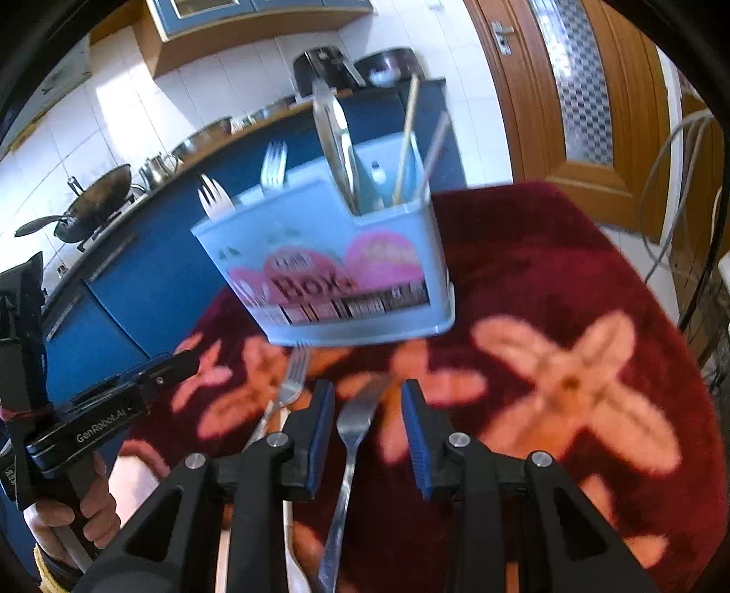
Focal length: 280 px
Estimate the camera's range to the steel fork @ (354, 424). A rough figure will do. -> 17 cm
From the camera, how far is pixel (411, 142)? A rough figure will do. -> 17 cm
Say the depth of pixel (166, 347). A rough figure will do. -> 58 cm
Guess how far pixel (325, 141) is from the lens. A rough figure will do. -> 18 cm
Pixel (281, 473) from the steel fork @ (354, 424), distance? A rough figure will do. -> 11 cm
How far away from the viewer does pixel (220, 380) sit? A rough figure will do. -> 26 cm
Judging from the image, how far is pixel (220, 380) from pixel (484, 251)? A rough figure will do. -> 31 cm
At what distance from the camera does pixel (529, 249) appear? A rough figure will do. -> 25 cm
